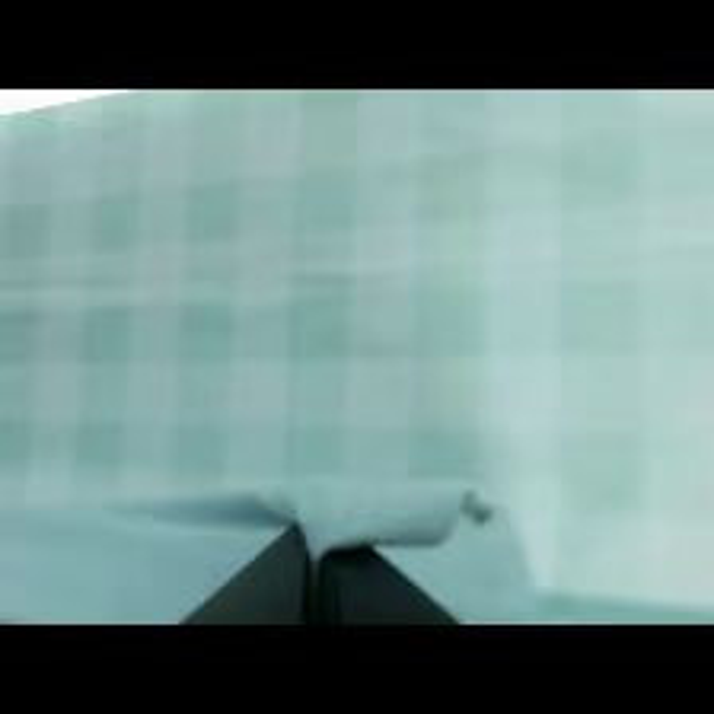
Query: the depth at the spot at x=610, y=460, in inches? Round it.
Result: 15 inches
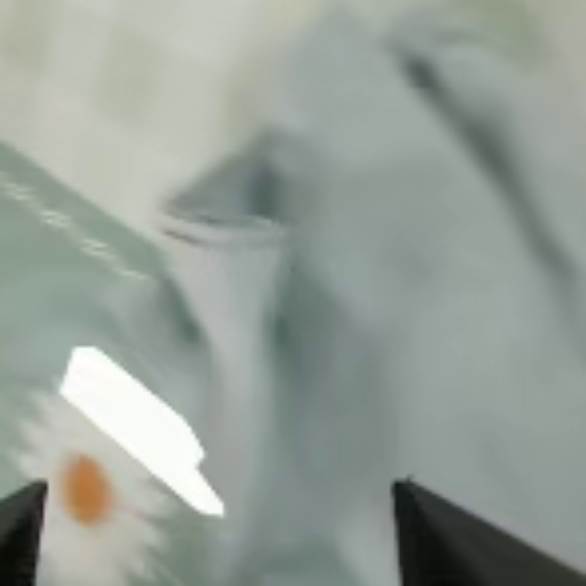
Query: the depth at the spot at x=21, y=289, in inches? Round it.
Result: 19 inches
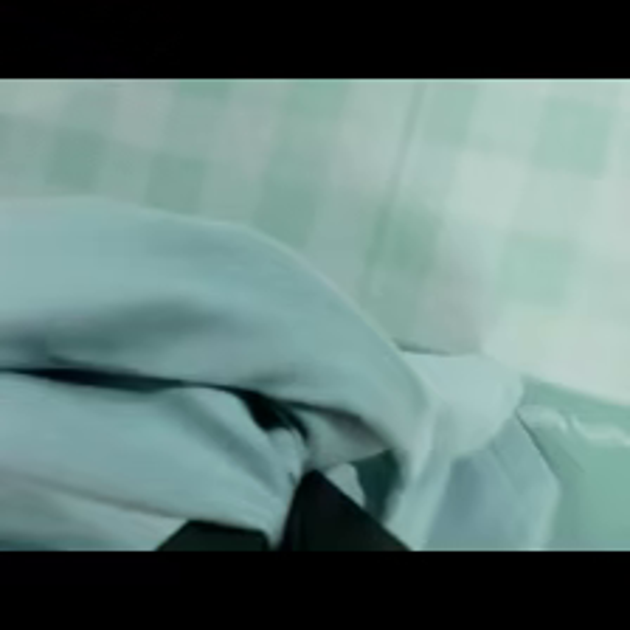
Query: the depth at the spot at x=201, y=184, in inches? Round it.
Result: 17 inches
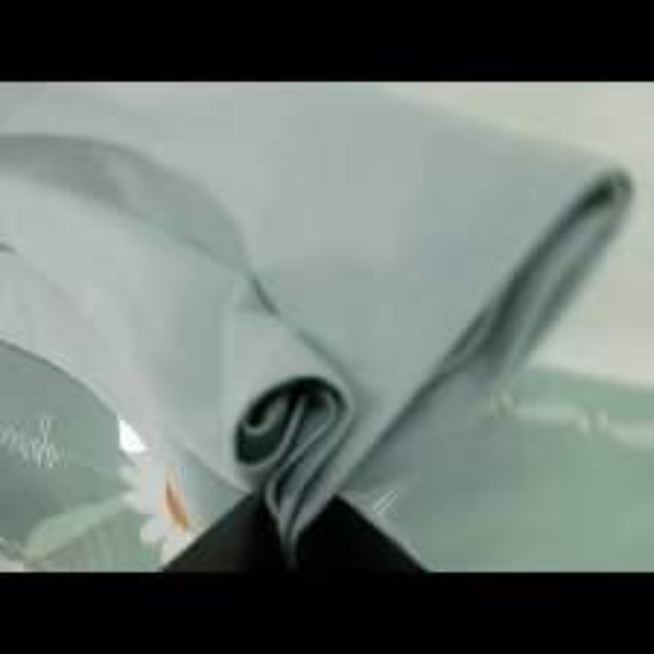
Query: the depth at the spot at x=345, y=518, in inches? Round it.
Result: 6 inches
